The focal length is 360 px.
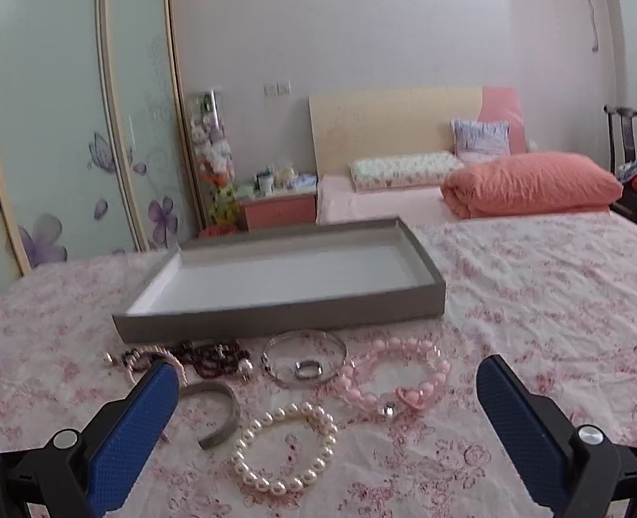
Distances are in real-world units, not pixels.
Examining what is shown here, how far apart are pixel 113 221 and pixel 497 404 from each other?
5.734 ft

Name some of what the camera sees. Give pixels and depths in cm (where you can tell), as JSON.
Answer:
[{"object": "orange duvet", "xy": [533, 183], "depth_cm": 113.1}, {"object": "white pearl bracelet", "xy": [285, 453]}, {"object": "heart-shaped charm", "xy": [413, 395], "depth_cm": 22.1}]

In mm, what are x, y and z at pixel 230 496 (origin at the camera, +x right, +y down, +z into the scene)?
(-52, 137, 171)

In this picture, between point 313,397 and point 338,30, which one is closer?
point 313,397

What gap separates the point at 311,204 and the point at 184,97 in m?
1.21

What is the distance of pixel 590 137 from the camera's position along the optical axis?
2186 mm

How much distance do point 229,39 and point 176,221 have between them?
127.6 centimetres

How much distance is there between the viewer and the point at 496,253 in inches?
16.33

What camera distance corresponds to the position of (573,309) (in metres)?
0.28

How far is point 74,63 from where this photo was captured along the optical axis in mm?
1124

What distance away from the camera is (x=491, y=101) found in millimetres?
2096

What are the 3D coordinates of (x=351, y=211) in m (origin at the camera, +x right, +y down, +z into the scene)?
(0.156, -0.220, 1.665)

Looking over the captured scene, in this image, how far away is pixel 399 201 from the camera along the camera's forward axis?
1717 mm

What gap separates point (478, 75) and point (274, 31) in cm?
143.4

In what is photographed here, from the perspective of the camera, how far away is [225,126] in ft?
7.55

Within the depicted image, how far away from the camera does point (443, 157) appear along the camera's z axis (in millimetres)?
2112

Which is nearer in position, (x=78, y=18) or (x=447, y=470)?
(x=447, y=470)

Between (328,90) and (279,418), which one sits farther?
(328,90)
